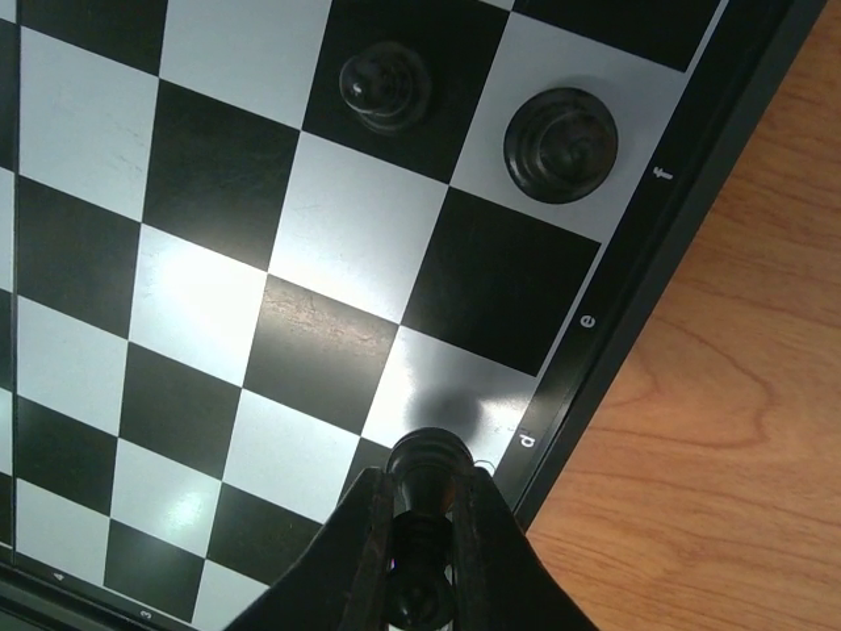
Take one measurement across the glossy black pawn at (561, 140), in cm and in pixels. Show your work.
True size ≈ 1.9 cm
Edge pixels: (561, 88), (561, 203)
Size in the image = 203 - 88 = 115 px
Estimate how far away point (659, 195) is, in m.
0.095
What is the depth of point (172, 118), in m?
0.106
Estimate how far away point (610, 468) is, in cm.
13.5
